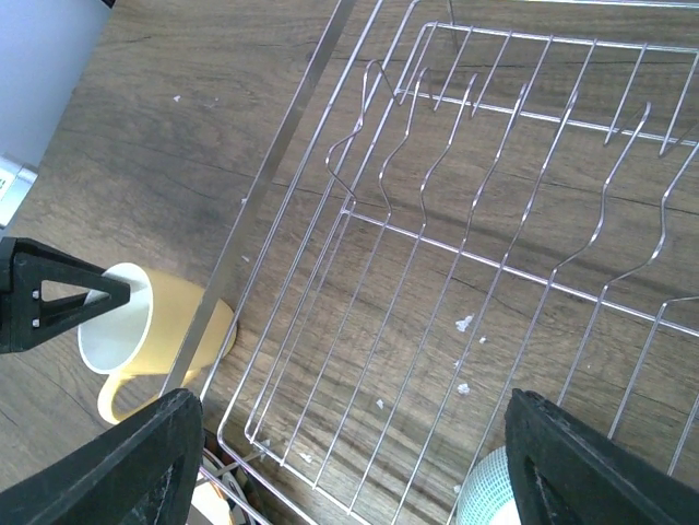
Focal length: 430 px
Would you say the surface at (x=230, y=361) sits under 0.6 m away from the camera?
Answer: yes
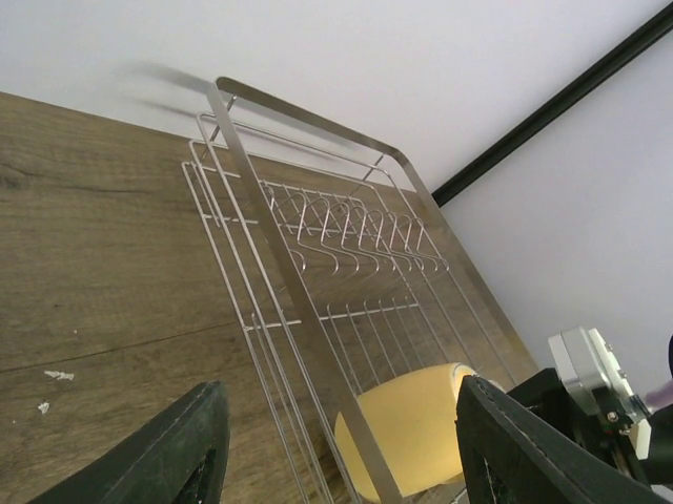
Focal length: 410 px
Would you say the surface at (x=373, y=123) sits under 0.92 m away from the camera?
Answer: yes
